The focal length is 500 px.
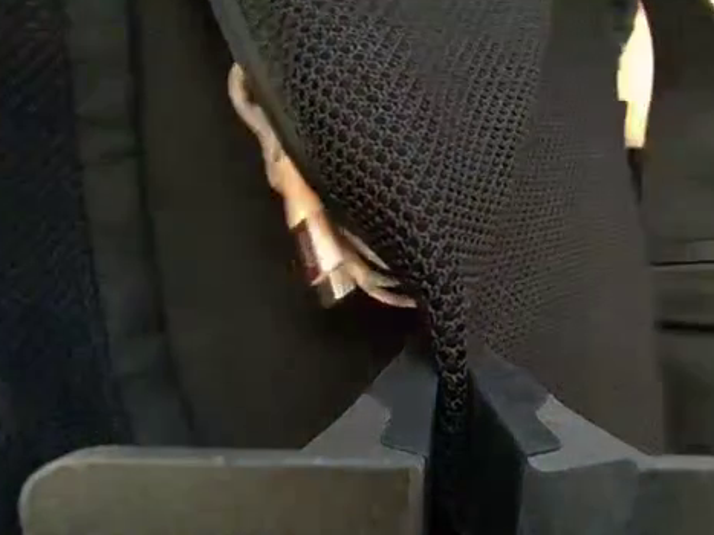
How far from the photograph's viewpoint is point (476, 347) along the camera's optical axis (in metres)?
0.091

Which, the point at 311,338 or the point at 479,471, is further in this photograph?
the point at 311,338

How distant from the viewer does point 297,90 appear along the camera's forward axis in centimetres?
9.4

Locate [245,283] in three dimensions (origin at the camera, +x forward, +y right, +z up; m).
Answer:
(0.121, -0.026, -0.004)

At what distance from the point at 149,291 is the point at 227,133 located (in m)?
0.040

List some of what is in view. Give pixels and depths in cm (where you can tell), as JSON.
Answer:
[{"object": "backpack", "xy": [408, 173], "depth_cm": 9.5}, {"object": "black webbing strap", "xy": [699, 220]}]

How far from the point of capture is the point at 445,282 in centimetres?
9.1

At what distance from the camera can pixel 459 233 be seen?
100 millimetres

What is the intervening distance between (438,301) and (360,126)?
3.6 centimetres

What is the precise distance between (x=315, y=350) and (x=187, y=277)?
0.113ft

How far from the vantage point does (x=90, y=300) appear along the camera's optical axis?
0.105m

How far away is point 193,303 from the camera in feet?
0.385

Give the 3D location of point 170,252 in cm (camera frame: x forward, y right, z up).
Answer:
(11.6, -4.2, 0.3)

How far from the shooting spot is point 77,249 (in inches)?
4.12

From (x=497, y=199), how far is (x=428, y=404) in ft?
0.187

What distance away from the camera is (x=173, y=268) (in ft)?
0.382

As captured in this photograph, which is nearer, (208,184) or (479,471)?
(479,471)
